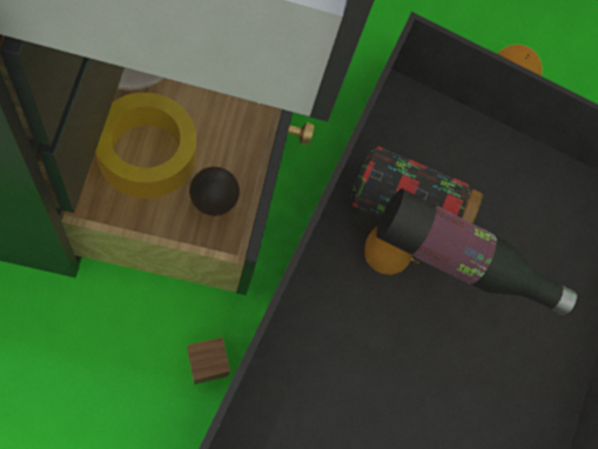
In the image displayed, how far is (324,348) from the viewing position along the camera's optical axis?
0.906 metres

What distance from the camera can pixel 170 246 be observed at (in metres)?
0.799

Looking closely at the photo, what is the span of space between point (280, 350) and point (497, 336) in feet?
0.870

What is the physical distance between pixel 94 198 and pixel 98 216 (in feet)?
0.076

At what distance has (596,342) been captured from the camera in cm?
95.5

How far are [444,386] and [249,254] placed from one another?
0.300 m

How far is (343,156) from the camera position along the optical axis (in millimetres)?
861

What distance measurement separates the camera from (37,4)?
1.445 feet

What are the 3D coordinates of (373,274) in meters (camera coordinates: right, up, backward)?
(0.089, -0.060, -0.945)

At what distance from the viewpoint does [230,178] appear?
89.3 centimetres

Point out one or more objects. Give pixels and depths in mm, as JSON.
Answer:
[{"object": "ball", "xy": [214, 191], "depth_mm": 879}, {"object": "block", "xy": [208, 361], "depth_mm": 850}, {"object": "bottle", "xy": [467, 252], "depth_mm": 815}]

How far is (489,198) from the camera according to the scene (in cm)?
100.2

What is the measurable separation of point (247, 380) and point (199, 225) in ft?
0.609

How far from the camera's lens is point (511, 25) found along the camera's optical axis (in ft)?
3.622

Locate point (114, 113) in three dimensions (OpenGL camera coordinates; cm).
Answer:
(-20.6, 12.5, -90.1)
